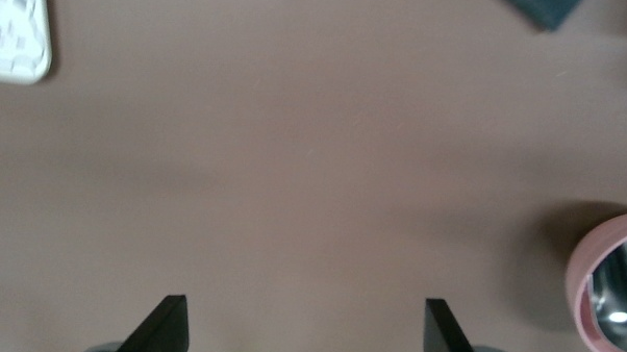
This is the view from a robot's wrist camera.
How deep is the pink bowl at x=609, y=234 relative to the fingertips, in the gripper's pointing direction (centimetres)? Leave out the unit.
27

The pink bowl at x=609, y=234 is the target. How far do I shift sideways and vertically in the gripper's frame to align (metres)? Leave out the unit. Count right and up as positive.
+0.32, -0.05

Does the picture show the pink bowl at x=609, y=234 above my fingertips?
yes

